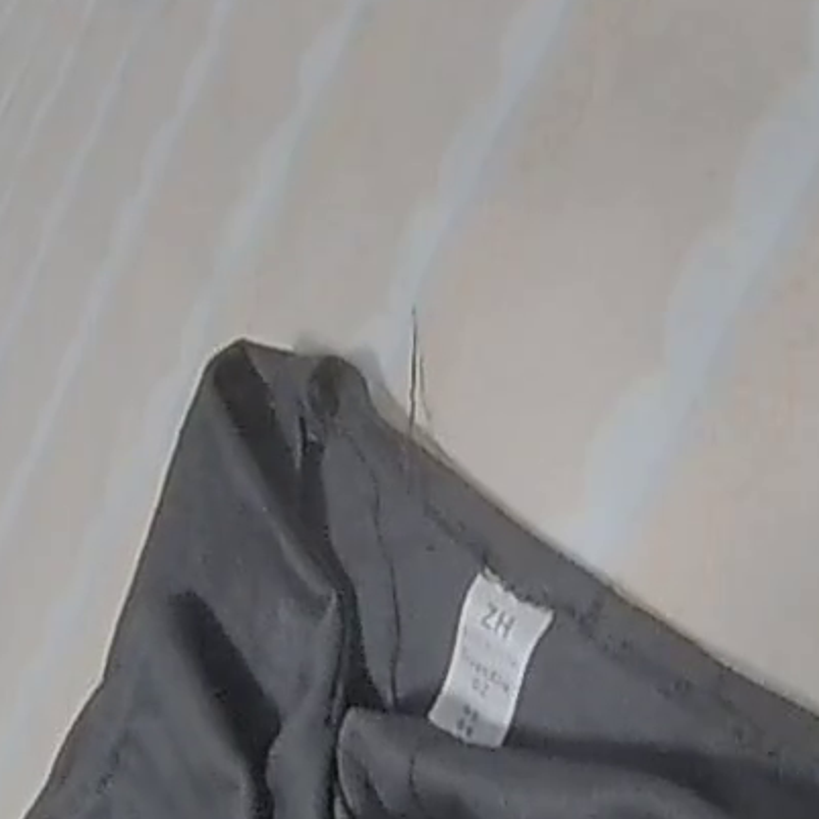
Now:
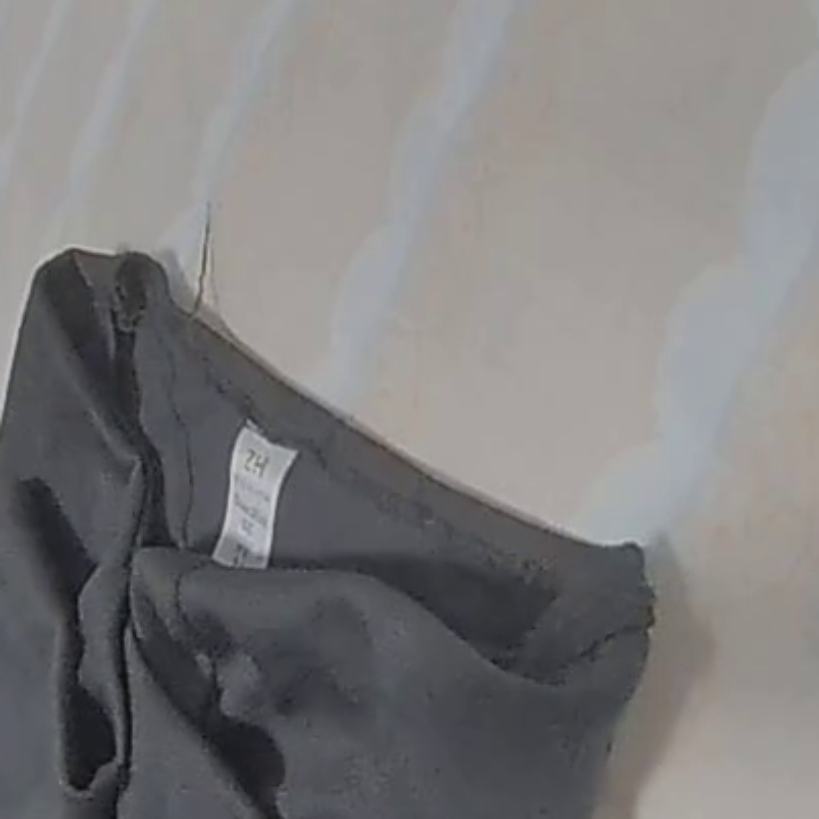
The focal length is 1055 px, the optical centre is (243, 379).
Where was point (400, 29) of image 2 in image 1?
[676, 146]
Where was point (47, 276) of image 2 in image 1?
[217, 370]
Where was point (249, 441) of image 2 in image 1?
[488, 593]
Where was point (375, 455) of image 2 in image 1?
[654, 631]
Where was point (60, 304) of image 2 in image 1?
[233, 404]
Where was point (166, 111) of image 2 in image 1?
[350, 195]
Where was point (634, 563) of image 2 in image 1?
out of view
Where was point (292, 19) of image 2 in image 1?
[524, 114]
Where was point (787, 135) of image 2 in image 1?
out of view
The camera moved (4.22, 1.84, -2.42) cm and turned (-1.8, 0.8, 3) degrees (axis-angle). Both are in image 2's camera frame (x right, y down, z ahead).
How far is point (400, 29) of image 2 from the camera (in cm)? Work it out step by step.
In image 1: (676, 146)
Lens distortion: too large to triangulate
Depth by eye ≈ 20.5 cm
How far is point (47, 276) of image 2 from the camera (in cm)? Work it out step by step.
In image 1: (217, 370)
Lens distortion: small
With the camera's turn undone = (217, 370) rotated by (1.8, -0.8, -3) degrees = (201, 339)
Parallax in x = 201 - 47 = 154 px
Pixels from centre = 201 - 243 = -42 px
Depth = (focal length × move right - pixels from centre × move ahead) / parallax = (1055 × 4.22 - (-42) × (-2.42)) / 154 = (4452.1 - 101.64) / 154 = 4350.46 / 154 = 28.2 cm
